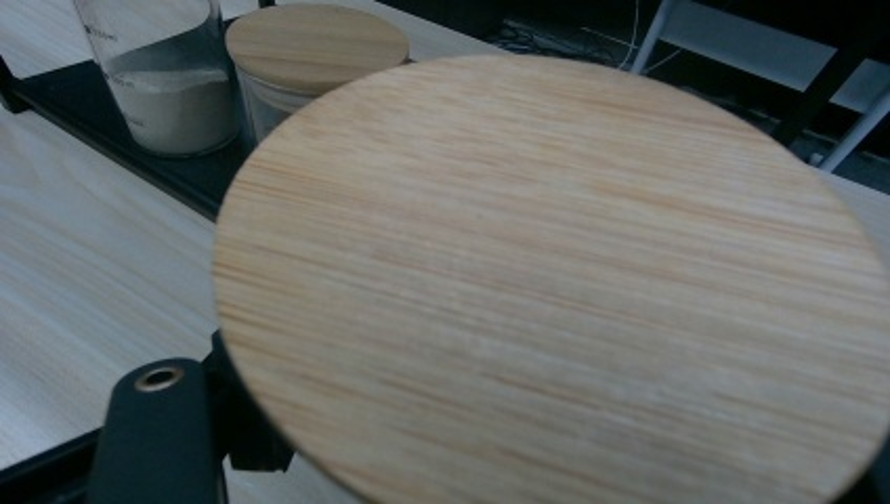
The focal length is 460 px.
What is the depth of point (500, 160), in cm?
7.3
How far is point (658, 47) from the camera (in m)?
1.785
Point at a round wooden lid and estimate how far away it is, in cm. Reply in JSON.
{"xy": [307, 47], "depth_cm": 16.5}
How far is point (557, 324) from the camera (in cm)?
5.5
